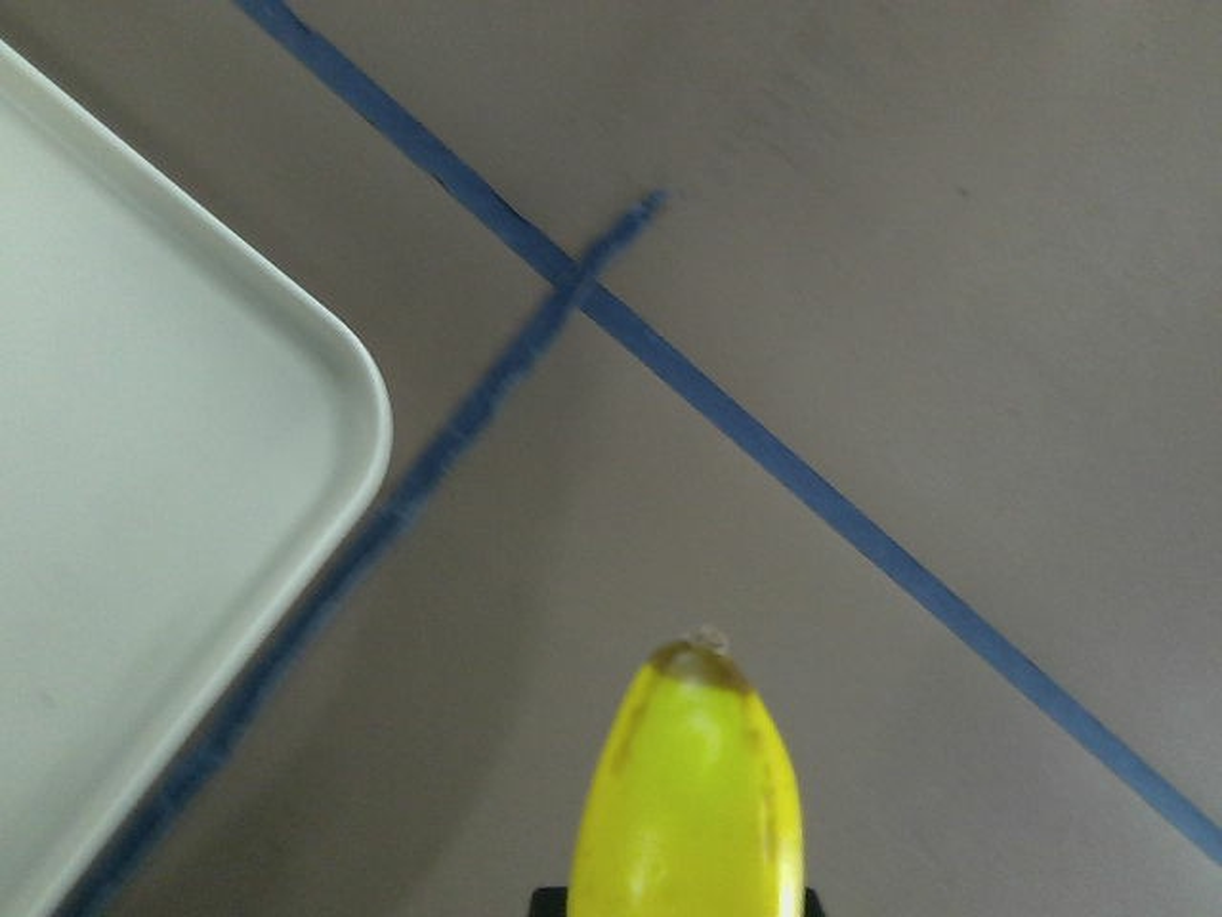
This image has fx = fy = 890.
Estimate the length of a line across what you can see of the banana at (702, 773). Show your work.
True size ≈ 3.4 cm
Edge pixels: (596, 773), (793, 773)
Size in the image = 793 - 596 = 197 px
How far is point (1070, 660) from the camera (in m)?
0.29
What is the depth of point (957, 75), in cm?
29.2
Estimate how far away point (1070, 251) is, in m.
0.30
